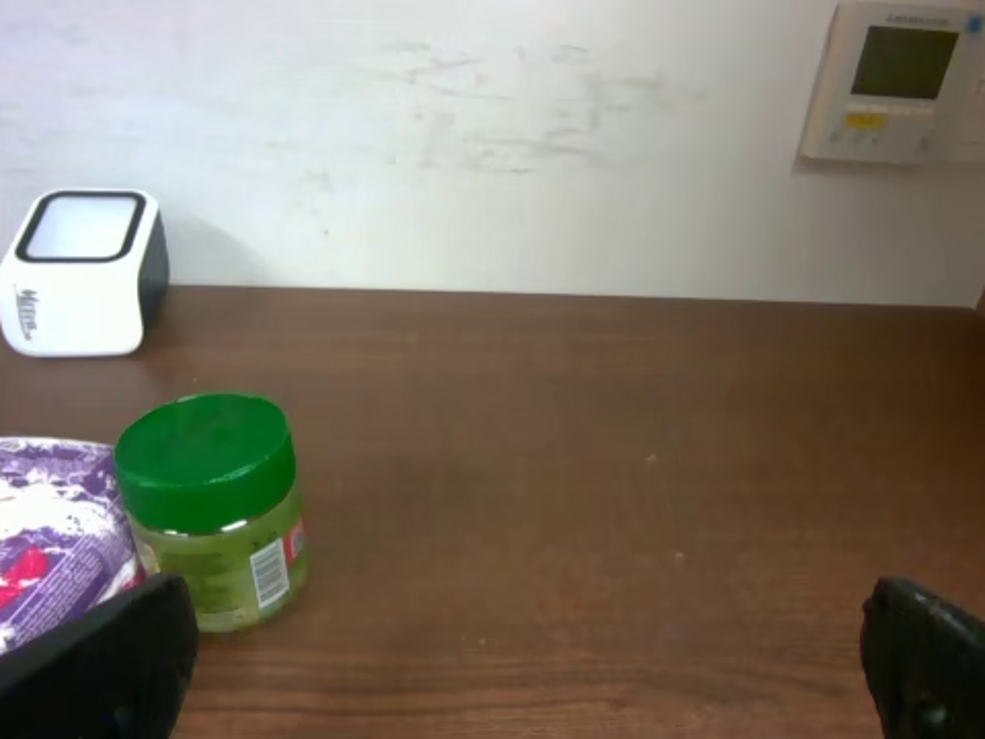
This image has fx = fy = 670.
Q: Which way does the green-capped jar travel if it's shoved outward, away from the photo's middle, left or right? Format: JSON
A: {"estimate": "left"}
Q: If the photo were cut vertically halfway between the green-capped jar and the purple-and-white packet seen at (1, 532), would the green-capped jar be on the left or right piece? Format: JSON
A: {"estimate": "right"}
Q: Which sideways direction, left or right, would not bring the gripper nearer to the purple-and-white packet seen at (1, 532) as the camera sees it? Format: JSON
A: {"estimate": "right"}
